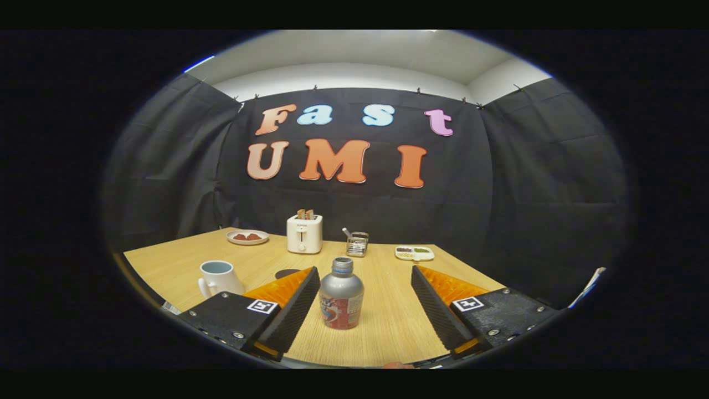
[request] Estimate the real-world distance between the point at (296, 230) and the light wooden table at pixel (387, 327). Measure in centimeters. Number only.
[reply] 52.5
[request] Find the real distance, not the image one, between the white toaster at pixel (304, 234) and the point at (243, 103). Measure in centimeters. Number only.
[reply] 134.5
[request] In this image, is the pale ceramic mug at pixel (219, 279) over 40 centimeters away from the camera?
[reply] no
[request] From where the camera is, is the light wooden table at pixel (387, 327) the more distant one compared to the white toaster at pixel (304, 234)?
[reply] no
